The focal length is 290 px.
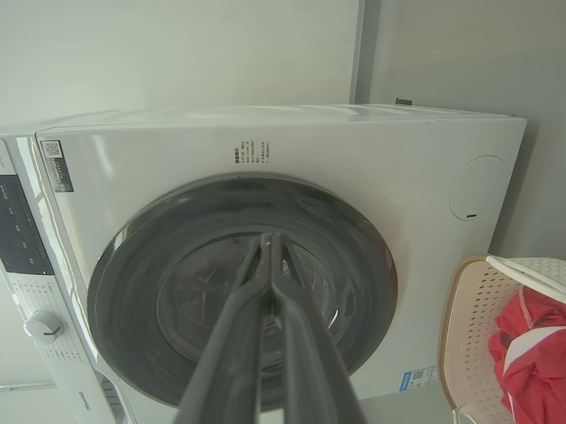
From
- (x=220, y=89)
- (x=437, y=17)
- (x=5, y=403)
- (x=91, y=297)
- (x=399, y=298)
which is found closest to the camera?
(x=91, y=297)

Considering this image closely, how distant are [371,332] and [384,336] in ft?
0.097

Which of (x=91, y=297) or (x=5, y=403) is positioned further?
(x=5, y=403)

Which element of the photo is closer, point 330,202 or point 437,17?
point 330,202

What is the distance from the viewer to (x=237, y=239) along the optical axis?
1.490ft

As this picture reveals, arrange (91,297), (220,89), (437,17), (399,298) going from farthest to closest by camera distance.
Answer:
(220,89) > (437,17) > (399,298) > (91,297)

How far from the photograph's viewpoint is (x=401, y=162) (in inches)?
17.47

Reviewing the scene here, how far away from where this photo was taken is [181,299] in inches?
19.29

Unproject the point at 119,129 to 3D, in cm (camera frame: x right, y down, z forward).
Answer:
(-21.0, -10.6, 38.0)

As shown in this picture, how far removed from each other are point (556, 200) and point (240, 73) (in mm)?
851

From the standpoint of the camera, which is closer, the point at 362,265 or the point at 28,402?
the point at 362,265

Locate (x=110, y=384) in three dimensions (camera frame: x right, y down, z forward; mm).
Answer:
(-344, 344, 546)

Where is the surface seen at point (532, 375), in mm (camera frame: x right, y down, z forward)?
(334, 218, 357)

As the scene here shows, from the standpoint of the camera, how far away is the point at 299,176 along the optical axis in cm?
42.7

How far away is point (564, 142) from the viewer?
415 mm

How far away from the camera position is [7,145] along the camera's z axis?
392mm

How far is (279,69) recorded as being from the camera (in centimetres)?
94.5

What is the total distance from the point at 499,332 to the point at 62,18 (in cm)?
129.1

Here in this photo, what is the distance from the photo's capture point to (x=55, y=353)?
509 mm

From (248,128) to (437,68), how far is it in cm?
55.4

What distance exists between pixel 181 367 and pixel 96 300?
0.691ft

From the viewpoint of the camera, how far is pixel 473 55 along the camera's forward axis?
1.942 feet

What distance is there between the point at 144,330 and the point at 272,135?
37.0 centimetres
